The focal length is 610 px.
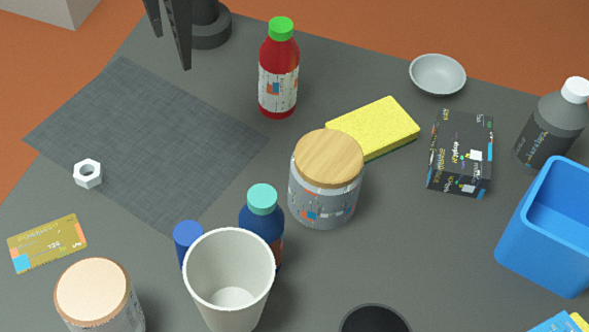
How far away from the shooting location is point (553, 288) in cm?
72.1

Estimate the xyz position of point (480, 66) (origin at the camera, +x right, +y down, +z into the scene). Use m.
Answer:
(0.664, -0.355, 2.267)

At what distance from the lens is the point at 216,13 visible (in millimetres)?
914

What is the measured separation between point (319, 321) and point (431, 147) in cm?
28.7

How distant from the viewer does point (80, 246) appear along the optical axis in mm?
722

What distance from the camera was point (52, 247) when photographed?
2.360ft

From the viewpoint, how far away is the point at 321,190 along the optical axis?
68.9 centimetres

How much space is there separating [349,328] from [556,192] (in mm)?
327

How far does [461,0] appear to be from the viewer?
248.1cm

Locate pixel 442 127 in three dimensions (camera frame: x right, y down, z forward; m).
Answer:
(0.190, -0.049, 0.808)

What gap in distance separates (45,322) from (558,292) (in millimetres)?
585

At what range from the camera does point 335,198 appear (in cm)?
69.6

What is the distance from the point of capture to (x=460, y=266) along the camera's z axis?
0.739m

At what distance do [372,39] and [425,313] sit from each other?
174.9 cm
